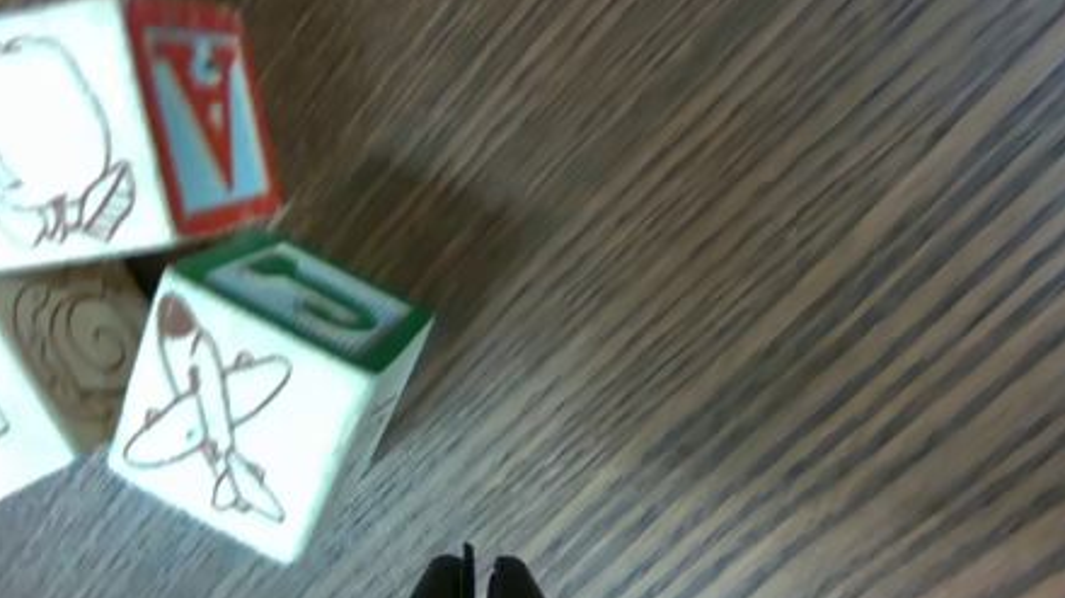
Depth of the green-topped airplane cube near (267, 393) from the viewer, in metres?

0.097 m

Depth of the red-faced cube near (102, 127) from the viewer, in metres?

0.091 m

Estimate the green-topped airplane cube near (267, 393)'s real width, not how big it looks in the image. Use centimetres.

3.0 cm

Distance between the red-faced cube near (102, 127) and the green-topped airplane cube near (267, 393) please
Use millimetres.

37 mm

